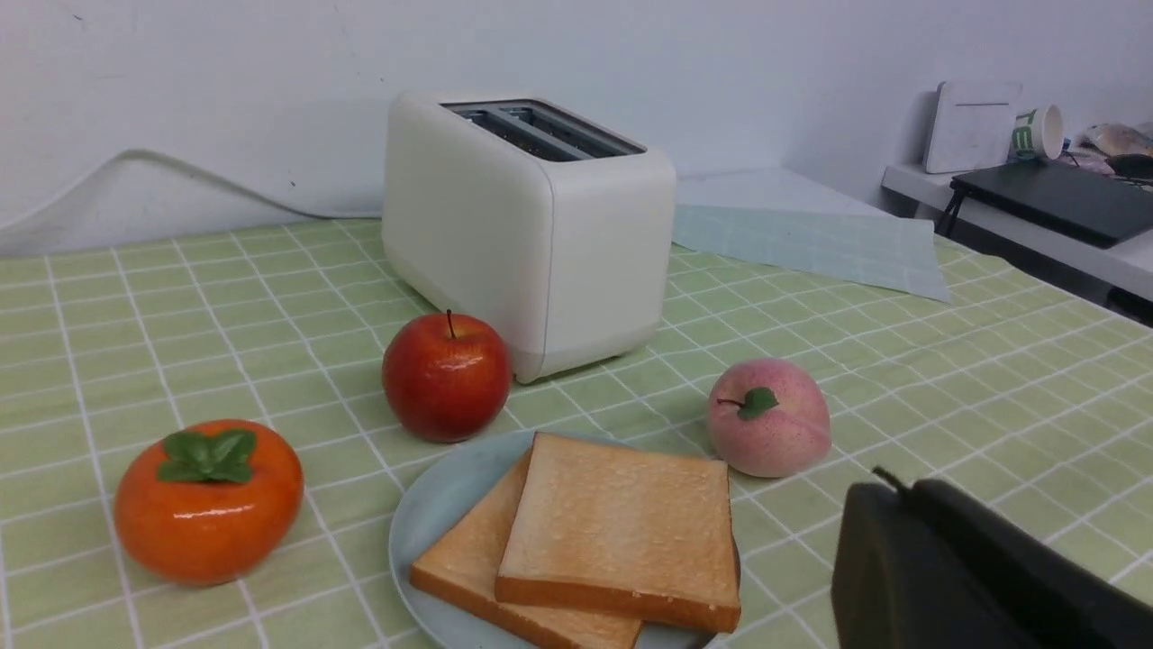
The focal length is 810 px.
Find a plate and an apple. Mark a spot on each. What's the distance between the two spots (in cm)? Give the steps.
Plate: pixel (454, 483), depth ≈ 46.8 cm
Apple: pixel (446, 370), depth ≈ 47.3 cm
Gap across the image ≈ 6.5 cm
Depth gap = 47.3 - 46.8 = 0.5 cm
Total distance = sqrt(gap across the image^2 + depth gap^2) = sqrt(6.5^2 + 0.5^2) = 6.5 cm
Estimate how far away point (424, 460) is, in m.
0.485
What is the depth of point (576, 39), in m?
0.816
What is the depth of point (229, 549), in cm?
37.2
